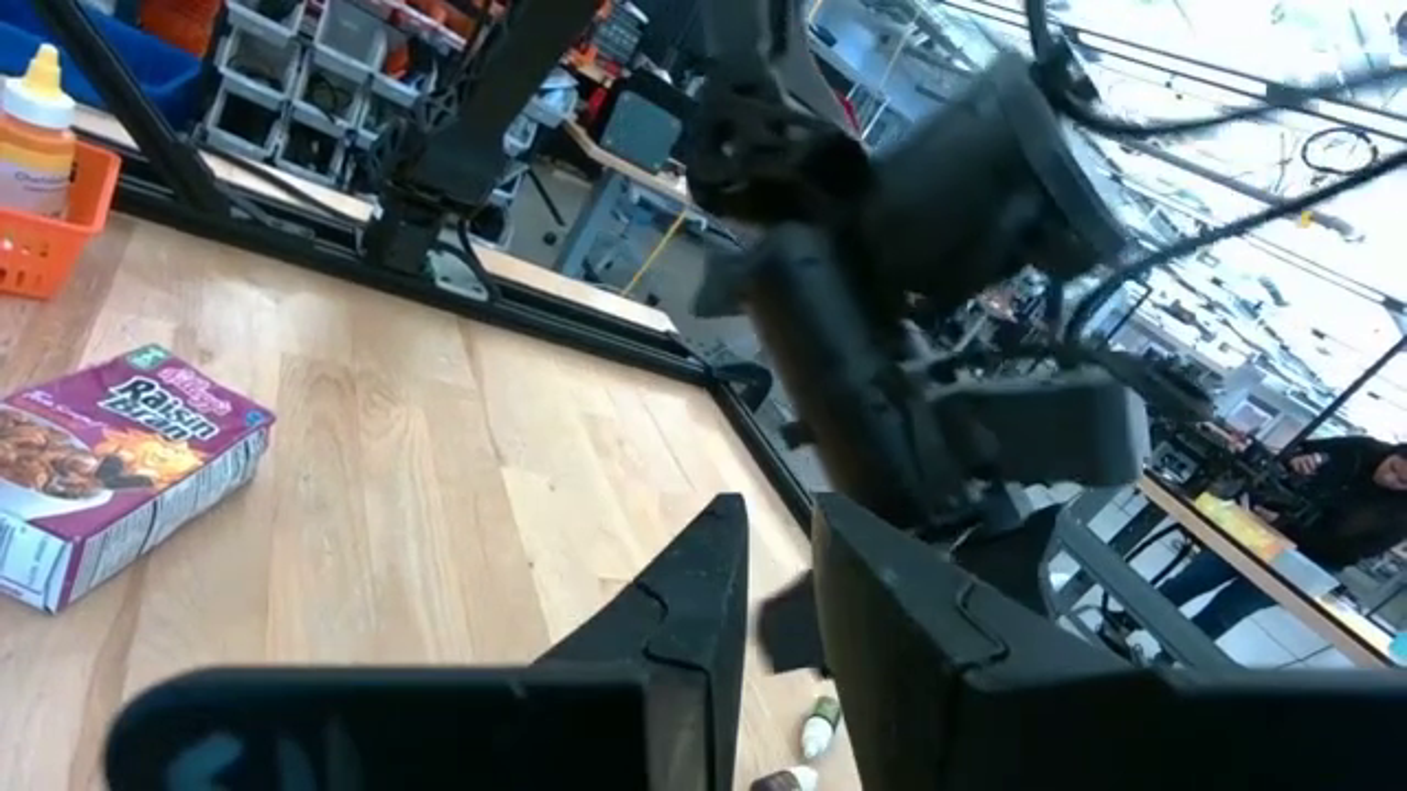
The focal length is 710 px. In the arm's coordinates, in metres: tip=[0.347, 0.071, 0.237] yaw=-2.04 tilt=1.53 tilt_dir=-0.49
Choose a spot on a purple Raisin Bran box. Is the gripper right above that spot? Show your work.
Purple Raisin Bran box: pixel (135, 440)
Where the gripper would land: below the picture
Error right in the picture ≈ -0.191 m
Error up in the picture ≈ 0.176 m
Picture right, in the arm's axes = (cos(yaw), sin(yaw)) = (cos(-2.04), sin(-2.04)) = (-0.452, -0.892)
Picture up, in the arm's axes = (-sin(yaw), cos(yaw)) = (0.892, -0.452)
Move = error right × picture right + error up × picture up = -0.191 × (-0.452, -0.892) + 0.176 × (0.892, -0.452) = (0.243, 0.091) m
New position = tip + move = (0.347, 0.071) + (0.243, 0.091) = (0.590, 0.162) m
Length of the move = √(0.243² + 0.091²) = 0.259 m
Lined up (within 0.02 m)? 0.259 ≥ 0.02, so no
